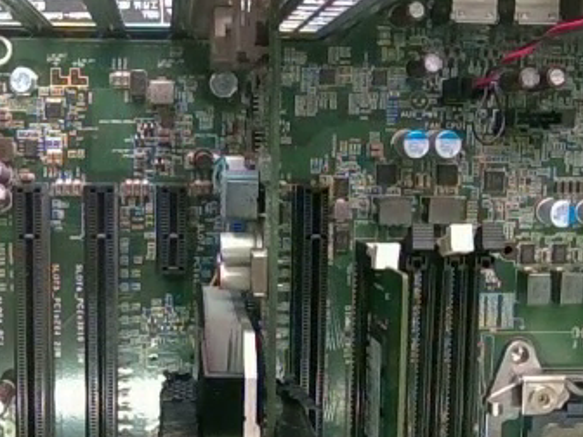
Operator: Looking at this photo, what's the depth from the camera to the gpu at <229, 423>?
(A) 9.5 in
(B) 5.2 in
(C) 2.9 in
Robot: (B) 5.2 in
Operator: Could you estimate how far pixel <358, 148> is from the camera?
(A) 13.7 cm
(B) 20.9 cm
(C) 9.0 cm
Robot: (B) 20.9 cm
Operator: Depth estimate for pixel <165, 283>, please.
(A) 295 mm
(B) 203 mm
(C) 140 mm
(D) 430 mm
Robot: (B) 203 mm
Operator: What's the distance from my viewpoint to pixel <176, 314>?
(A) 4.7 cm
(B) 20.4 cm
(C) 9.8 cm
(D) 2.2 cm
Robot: (B) 20.4 cm
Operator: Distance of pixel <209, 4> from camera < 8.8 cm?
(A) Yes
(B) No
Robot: (B) No
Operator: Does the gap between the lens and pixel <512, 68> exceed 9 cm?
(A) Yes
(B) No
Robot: (A) Yes
